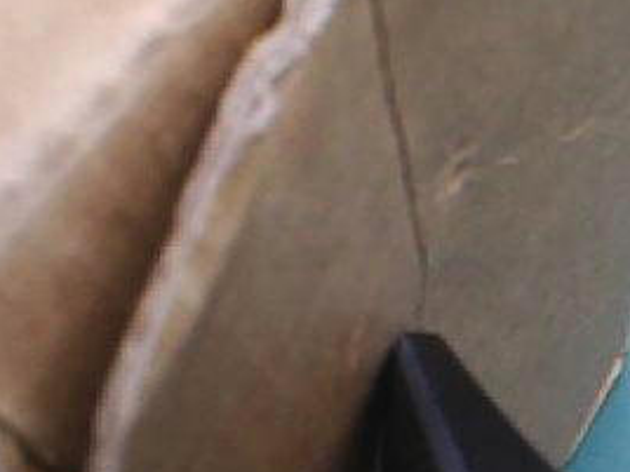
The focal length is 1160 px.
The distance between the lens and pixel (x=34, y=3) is 70 millimetres.
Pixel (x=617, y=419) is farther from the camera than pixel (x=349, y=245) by 150 millimetres.
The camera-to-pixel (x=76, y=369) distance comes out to 72 millimetres.
